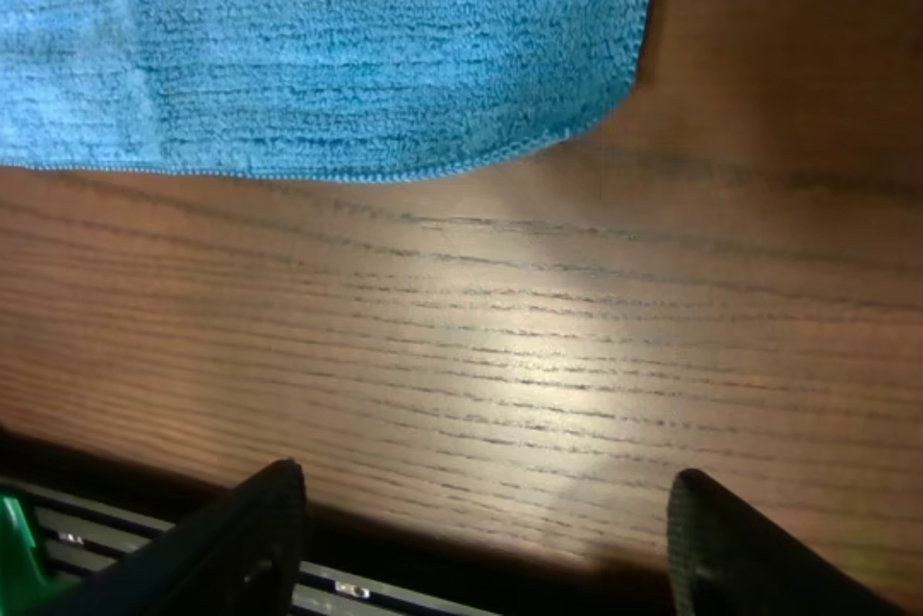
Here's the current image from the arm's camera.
(1) Horizontal alignment with the cloth at (x=356, y=91) requires moving which way, left or right? Answer in a sentence.
Solution: The side of the gripper that the cloth at (x=356, y=91) is on is the left.
(2) From the tips of the fingers, how far forward along the approach axis is the cloth at (x=356, y=91)? Answer in a sentence.
Solution: The cloth at (x=356, y=91) lies ahead of the gripper tips, along the gripper axis, by 9.1 centimeters.
(3) What vertical offset, in the gripper frame, lies between the cloth at (x=356, y=91) and the gripper's approach axis? Answer in a sentence.
Solution: In the gripper's frame, the cloth at (x=356, y=91) sits relative to its pointing line, up or down, at 6.1 centimeters up.
